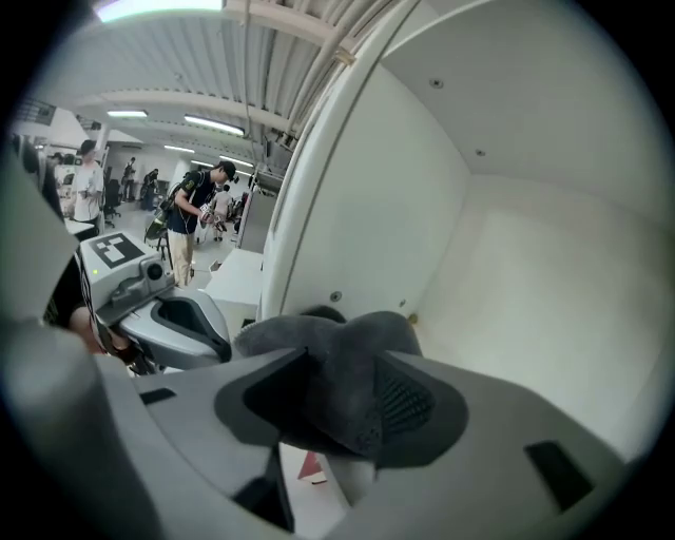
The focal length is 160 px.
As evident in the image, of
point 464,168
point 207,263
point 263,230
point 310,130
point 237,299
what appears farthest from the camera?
point 207,263

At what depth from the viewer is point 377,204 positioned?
15.9cm

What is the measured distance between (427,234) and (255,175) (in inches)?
119.97

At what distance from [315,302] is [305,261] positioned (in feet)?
0.169

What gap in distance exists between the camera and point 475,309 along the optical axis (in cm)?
19.8

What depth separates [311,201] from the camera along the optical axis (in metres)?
0.131

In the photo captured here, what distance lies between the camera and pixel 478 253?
20.5cm

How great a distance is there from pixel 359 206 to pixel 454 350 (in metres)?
0.264

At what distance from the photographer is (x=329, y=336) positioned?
111 millimetres

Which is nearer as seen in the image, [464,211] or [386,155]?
[386,155]

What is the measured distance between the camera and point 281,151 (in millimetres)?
2875

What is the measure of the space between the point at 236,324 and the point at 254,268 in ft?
2.279

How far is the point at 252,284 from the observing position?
4.018ft

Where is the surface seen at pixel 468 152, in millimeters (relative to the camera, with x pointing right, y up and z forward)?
(198, 181, 170)

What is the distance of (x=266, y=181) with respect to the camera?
8.774ft

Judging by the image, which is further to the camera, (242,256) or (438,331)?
(242,256)

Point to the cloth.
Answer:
(338, 353)

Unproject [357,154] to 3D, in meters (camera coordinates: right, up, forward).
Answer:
(0.016, 0.108, 0.129)
